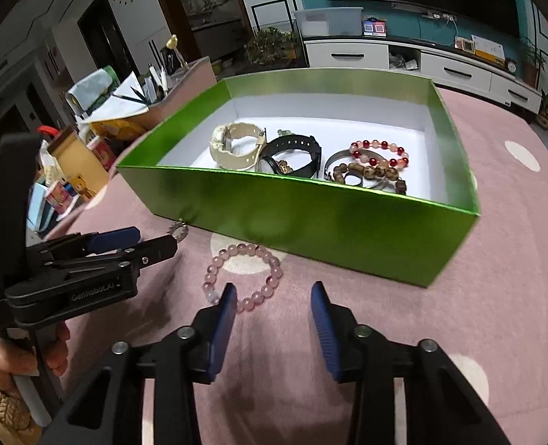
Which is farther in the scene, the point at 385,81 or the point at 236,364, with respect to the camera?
the point at 385,81

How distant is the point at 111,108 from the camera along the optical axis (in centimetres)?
38.5

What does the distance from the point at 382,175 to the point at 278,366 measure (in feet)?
0.55

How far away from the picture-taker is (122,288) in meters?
0.10

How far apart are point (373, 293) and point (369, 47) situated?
1.72 metres

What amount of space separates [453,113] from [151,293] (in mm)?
454

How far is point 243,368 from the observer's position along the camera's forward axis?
0.12 m

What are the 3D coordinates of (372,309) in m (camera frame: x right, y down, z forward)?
(0.061, 0.054, 0.126)

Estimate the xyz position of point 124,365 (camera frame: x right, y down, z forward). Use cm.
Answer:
(-5.0, 4.7, 5.3)

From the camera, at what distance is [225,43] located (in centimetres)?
258.1

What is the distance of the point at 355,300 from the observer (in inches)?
5.22

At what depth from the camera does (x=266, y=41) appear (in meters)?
1.41

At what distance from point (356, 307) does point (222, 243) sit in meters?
0.12

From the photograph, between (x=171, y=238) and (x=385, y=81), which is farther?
(x=385, y=81)

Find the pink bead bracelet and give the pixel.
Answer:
(243, 277)

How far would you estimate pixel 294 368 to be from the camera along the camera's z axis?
115 millimetres

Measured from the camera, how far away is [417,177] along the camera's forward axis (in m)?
0.18

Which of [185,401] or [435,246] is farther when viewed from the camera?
[435,246]
